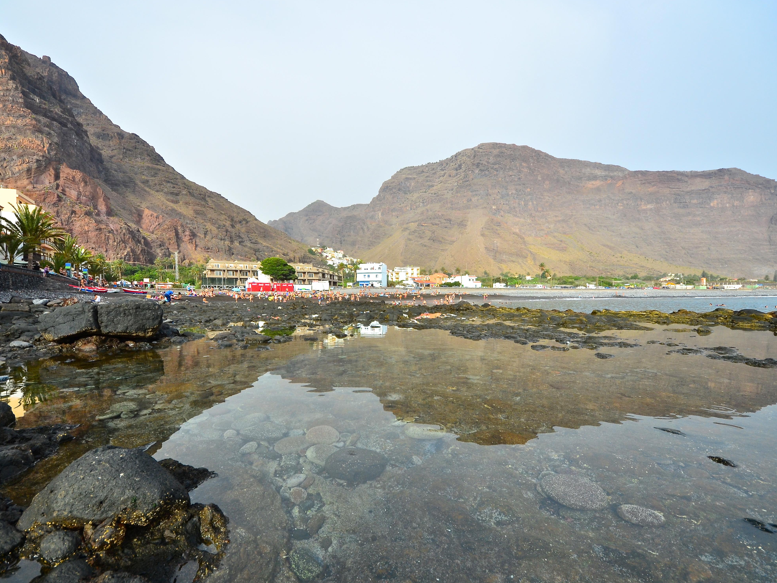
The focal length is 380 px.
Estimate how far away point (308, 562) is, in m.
2.938
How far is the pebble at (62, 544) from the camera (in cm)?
281.6
